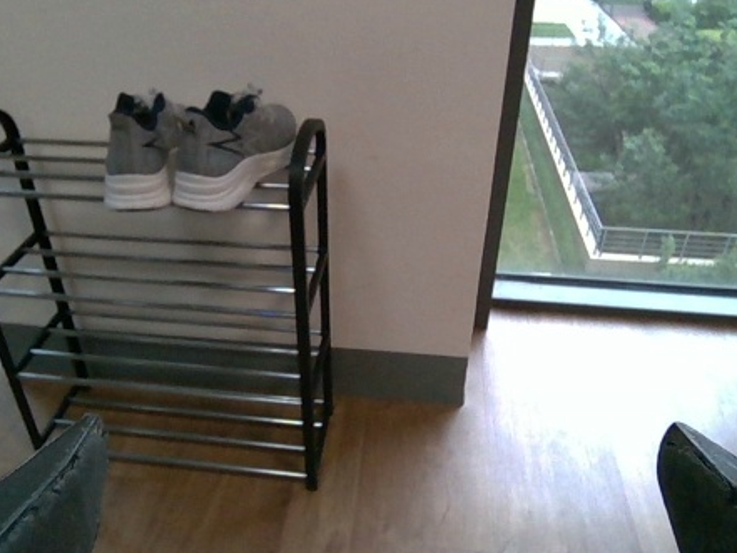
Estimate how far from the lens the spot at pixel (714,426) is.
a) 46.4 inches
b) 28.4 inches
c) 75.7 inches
a)
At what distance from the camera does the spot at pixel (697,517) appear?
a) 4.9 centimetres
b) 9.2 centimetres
b)
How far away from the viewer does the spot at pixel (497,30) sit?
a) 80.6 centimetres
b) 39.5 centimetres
a)
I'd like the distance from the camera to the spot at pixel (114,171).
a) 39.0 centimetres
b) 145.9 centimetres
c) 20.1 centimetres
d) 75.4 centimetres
d)
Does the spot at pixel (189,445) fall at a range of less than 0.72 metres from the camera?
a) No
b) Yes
a)
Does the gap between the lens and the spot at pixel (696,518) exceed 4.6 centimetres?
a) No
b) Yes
b)
